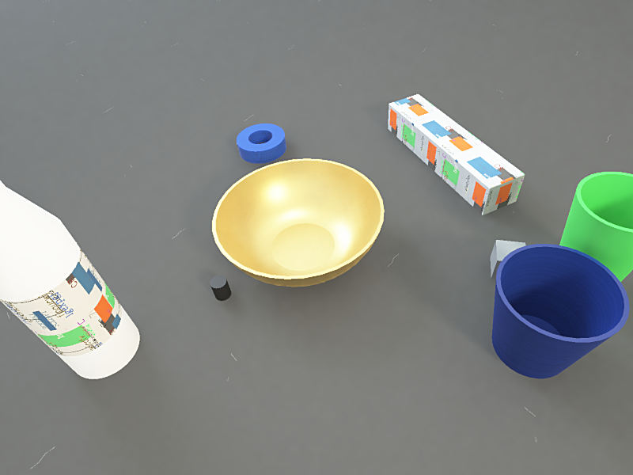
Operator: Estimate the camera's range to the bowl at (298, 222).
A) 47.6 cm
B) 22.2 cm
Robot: A) 47.6 cm
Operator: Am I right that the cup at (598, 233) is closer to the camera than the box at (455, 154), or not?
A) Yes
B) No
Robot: A) Yes
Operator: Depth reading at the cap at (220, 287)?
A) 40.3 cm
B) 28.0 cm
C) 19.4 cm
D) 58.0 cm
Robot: A) 40.3 cm
